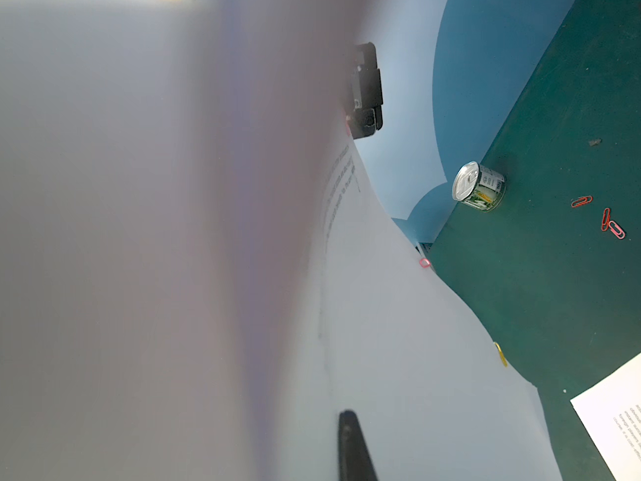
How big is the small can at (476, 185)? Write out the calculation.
Real size ≈ 9.2 cm
Opposite edges: (456, 177), (502, 196)
Size in pixels = √((502 - 456)² + (196 - 177)²) = 50 px
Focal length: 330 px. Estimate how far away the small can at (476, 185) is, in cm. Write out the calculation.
Distance = focal length × real size / size in pixels = 330 × 9.2 / 50 = 60.7 cm
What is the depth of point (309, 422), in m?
0.080
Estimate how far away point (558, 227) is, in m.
0.484
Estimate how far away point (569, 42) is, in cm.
57.8
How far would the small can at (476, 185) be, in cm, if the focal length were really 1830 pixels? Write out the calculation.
Distance = focal length × real size / size in pixels = 1830 × 9.2 / 50 = 336.7 cm
